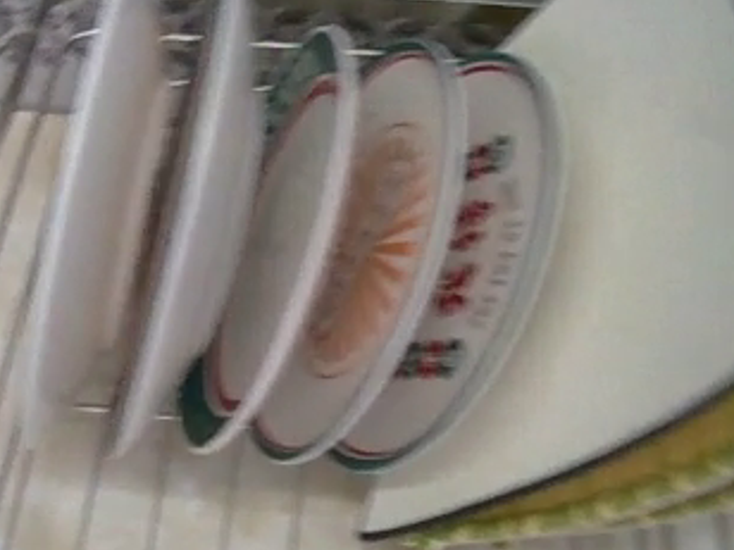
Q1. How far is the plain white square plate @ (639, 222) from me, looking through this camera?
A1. About 31.6 cm

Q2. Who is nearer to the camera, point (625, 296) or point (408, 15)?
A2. Point (625, 296)

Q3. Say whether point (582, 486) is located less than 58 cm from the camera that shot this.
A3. Yes

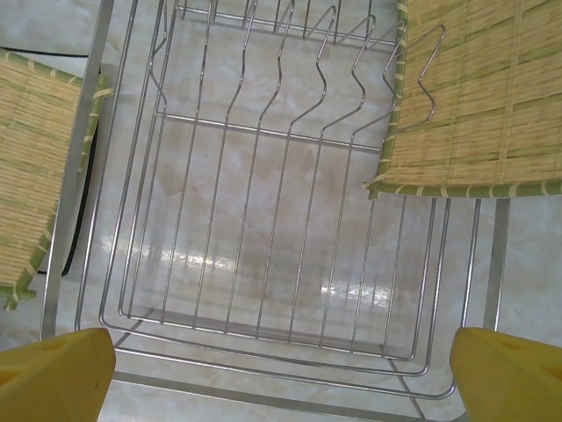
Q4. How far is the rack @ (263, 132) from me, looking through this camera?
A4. About 35.4 cm

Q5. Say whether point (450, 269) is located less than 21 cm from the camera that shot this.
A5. No

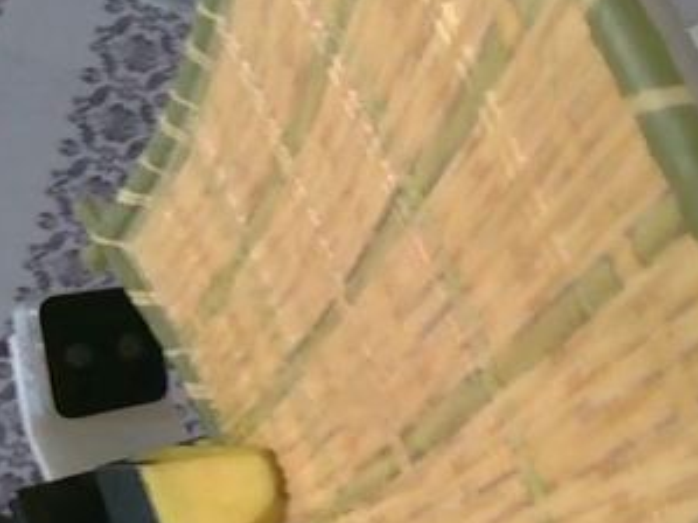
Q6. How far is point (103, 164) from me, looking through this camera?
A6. About 75.4 cm

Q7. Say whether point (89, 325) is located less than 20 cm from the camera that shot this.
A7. No

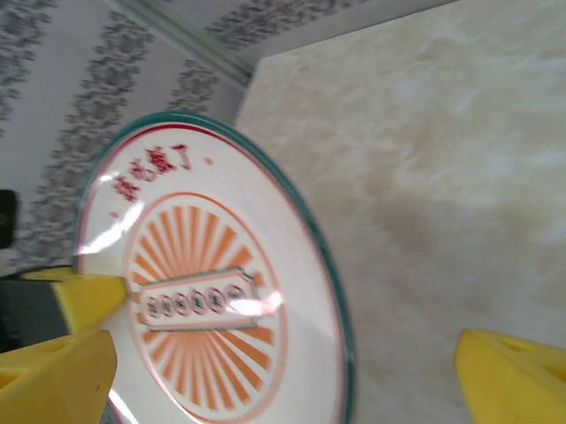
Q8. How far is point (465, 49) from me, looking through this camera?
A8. About 32.4 cm

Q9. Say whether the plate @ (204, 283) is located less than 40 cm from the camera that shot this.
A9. Yes

